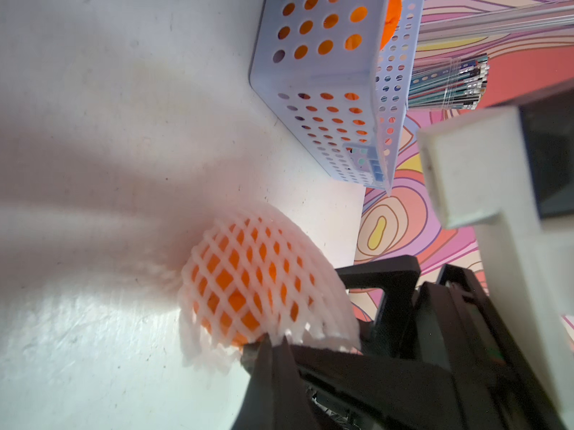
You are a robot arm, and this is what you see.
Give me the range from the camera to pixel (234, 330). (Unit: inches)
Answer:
4.1 inches.
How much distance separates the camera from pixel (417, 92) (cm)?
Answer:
46.4 centimetres.
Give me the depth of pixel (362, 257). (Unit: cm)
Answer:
71.3 centimetres.
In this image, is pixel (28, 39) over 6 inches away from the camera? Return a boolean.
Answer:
False
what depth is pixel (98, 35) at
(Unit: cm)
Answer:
7.8 centimetres.
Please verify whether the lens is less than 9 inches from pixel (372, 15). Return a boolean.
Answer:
True
